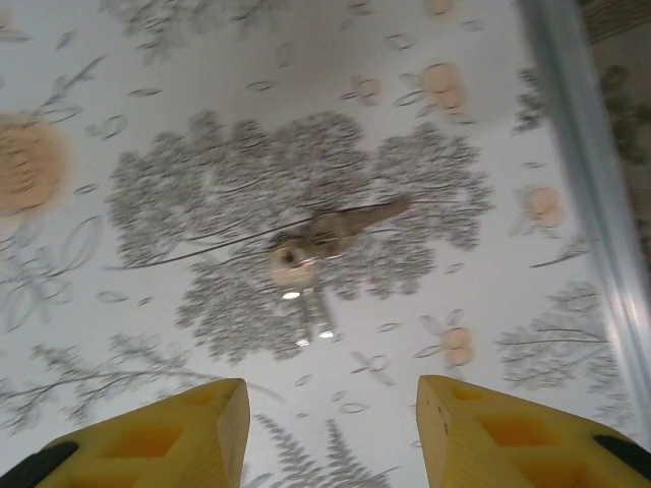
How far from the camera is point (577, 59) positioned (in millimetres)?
185

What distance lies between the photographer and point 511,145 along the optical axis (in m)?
0.142

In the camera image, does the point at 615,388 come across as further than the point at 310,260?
Yes

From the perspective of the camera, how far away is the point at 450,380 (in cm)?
8.5

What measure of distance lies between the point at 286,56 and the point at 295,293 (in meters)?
0.080

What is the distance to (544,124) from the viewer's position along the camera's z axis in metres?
0.143

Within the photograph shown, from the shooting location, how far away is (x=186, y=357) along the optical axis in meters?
0.144

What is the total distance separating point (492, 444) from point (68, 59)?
150 mm

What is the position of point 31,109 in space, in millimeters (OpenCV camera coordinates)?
(-93, -42, 123)

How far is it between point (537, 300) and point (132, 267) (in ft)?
0.497

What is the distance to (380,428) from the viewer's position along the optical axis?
6.24 inches

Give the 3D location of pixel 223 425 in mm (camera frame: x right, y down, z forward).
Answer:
(-19, 33, 72)

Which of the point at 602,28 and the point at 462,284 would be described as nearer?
the point at 462,284

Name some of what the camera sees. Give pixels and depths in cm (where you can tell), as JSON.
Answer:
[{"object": "flowered cloth", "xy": [153, 305], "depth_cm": 13.9}, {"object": "small shiny ring", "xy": [310, 315]}, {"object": "metal rail", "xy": [575, 153]}, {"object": "key", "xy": [332, 233], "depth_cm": 14.0}]

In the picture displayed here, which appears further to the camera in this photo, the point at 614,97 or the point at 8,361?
the point at 614,97

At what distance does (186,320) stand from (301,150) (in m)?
0.072

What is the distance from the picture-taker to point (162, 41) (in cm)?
12.3

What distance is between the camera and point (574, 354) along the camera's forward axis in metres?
0.162
